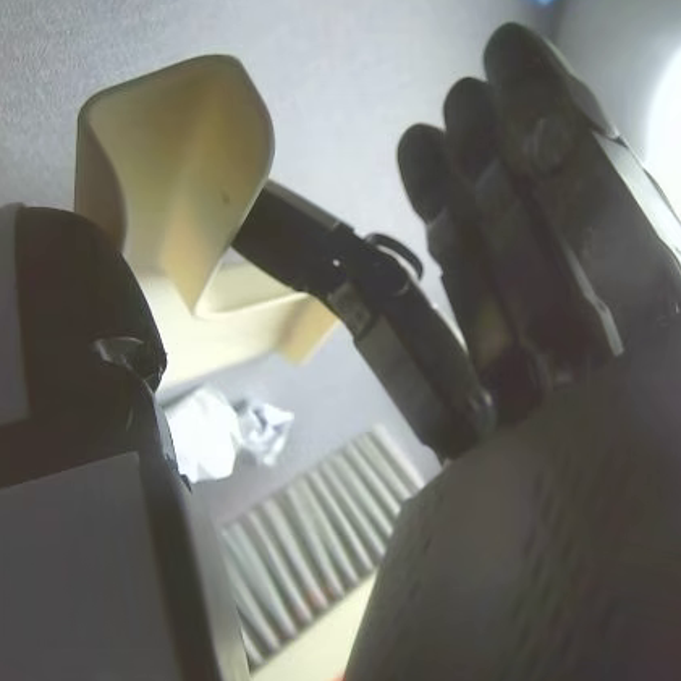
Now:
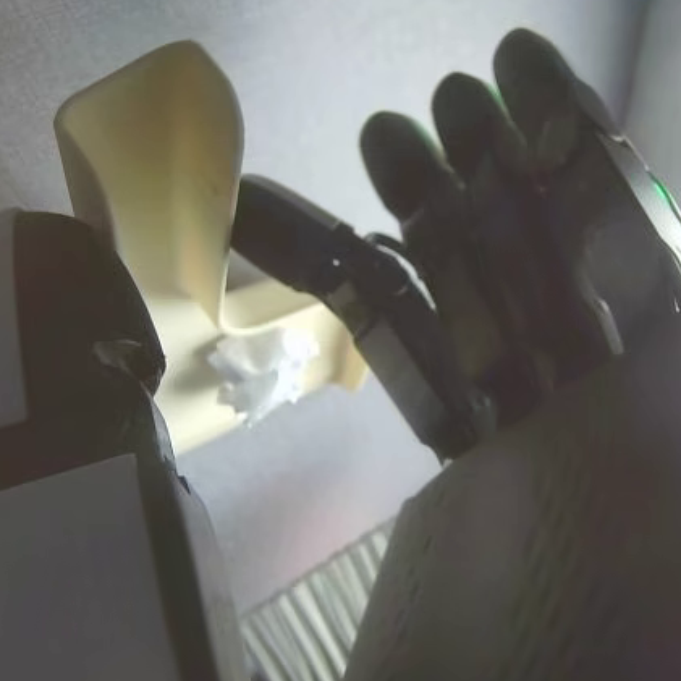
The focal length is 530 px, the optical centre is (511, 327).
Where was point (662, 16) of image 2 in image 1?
[570, 26]
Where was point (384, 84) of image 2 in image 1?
[283, 90]
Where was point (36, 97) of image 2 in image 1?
out of view
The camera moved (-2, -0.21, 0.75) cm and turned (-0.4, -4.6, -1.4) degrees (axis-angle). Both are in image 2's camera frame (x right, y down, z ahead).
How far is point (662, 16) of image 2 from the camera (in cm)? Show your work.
Match in image 1: (570, 26)
Lens distortion: small
With the camera's turn undone = (570, 26) rotated by (0.4, 4.6, 1.4) degrees = (621, 19)
Disparity in x = 621 - 662 = -41 px
Pixels from centre = 621 - 511 = 110 px
Depth = (focal length * move right - pixels from centre * move ahead) / disparity = (530 * (-2) - 110 * 0.75) / (-41) = (-1060 - 82.5) / (-41) = -1142.5 / (-41) = 27.9 cm
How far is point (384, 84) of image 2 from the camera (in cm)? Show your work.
Match in image 1: (283, 90)
Lens distortion: small
With the camera's turn undone = (283, 90) rotated by (0.4, 4.6, 1.4) degrees = (337, 88)
Disparity in x = 337 - 384 = -47 px
Pixels from centre = 337 - 511 = -174 px
Depth = (focal length * move right - pixels from centre * move ahead) / disparity = (530 * (-2) - (-174) * 0.75) / (-47) = (-1060 - (-130.5)) / (-47) = -929.5 / (-47) = 19.8 cm
